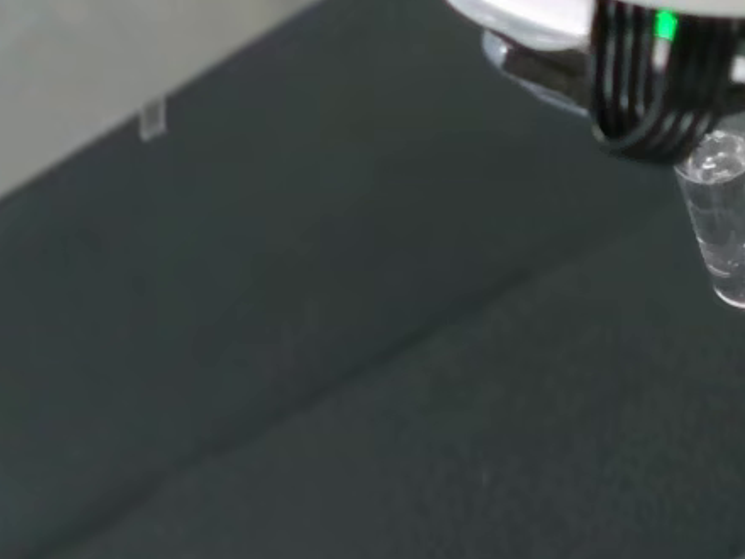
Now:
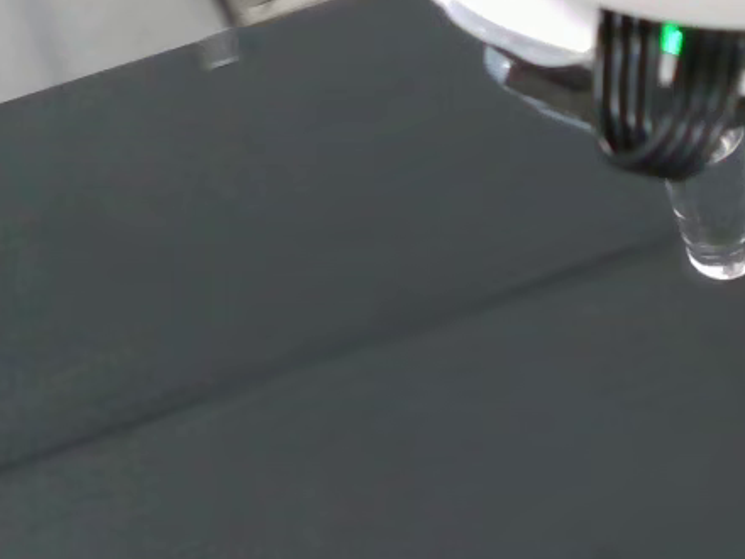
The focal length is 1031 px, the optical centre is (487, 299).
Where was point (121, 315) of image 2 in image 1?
[437, 202]
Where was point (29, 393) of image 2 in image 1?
[365, 295]
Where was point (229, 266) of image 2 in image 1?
[539, 129]
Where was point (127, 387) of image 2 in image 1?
[464, 269]
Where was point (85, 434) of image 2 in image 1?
[432, 323]
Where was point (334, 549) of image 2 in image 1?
out of view
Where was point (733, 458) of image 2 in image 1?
out of view
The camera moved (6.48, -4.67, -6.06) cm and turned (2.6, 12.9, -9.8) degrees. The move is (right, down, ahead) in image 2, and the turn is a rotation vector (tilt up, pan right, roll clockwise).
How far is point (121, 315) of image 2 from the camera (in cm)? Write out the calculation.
Match in image 1: (437, 202)
Lens distortion: small
With the camera's turn undone = (437, 202) rotated by (-2.6, -12.9, 9.8) degrees = (214, 219)
Shift in y = 219 - 315 = -96 px
Pixels from centre = 219 - 299 = -80 px
Depth = (focal length × move down - pixels from centre × move ahead) / shift = (1031 × (-4.67) - (-80) × (-6.06)) / (-96) = (-4814.77 - 484.8) / (-96) = -5299.57 / (-96) = 55.2 cm
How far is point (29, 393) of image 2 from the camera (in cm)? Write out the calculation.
Match in image 1: (365, 295)
Lens distortion: small
With the camera's turn undone = (365, 295) rotated by (-2.6, -12.9, 9.8) degrees = (118, 300)
Shift in y = 300 - 393 = -93 px
Pixels from centre = 300 - 299 = 1 px
Depth = (focal length × move down - pixels from centre × move ahead) / shift = (1031 × (-4.67) - 1 × (-6.06)) / (-93) = (-4814.77 - (-6.06)) / (-93) = -4808.71 / (-93) = 51.7 cm
